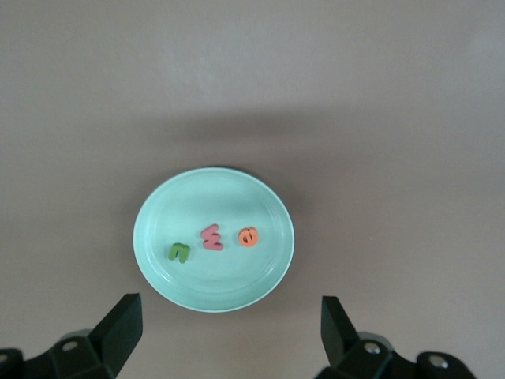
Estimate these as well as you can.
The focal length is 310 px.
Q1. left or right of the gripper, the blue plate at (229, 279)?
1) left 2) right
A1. 1

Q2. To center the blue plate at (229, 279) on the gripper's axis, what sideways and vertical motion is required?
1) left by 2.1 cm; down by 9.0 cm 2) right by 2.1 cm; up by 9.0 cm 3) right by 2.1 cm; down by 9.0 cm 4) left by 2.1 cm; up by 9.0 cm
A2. 1

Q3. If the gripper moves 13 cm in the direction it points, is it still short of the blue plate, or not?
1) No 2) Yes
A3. 2

